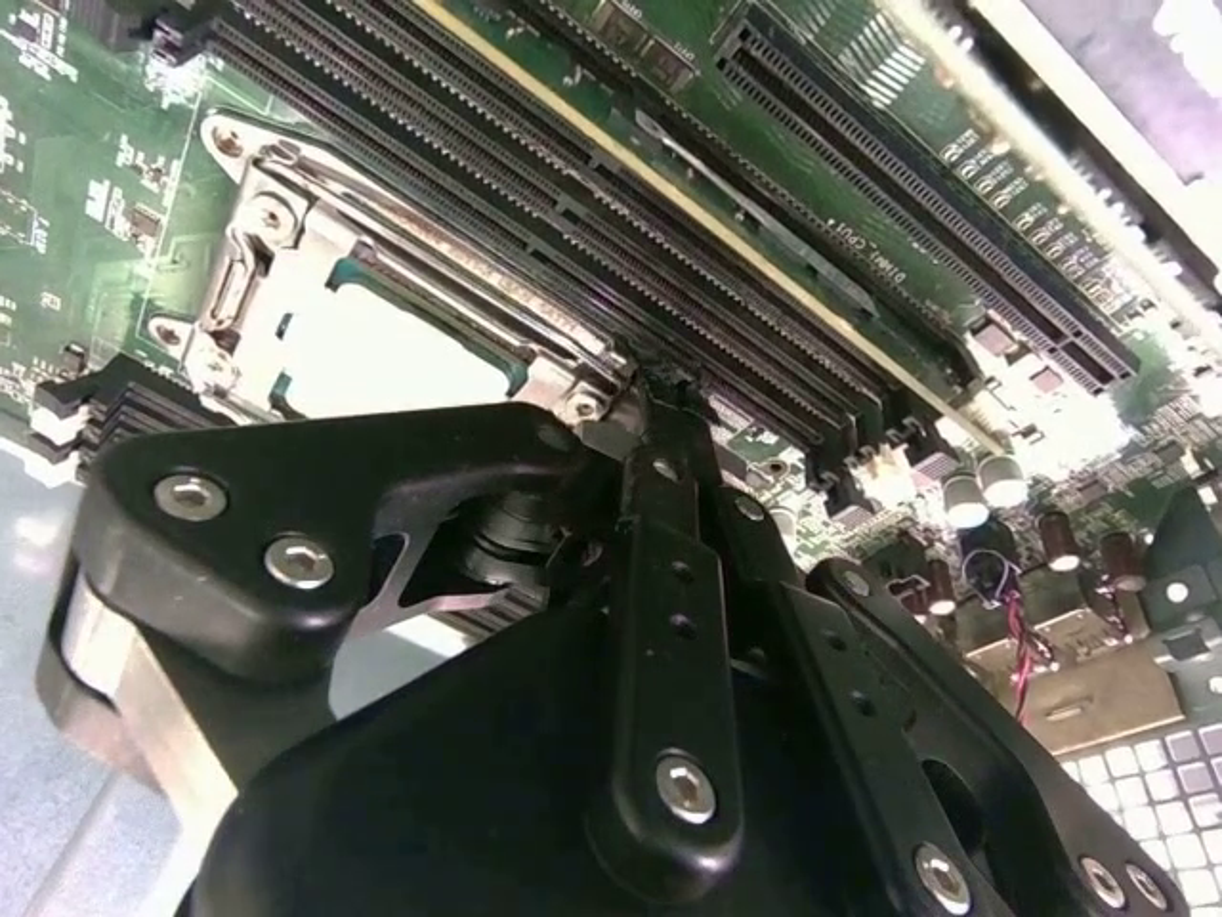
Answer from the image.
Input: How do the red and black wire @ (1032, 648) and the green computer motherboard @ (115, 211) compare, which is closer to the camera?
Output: The green computer motherboard.
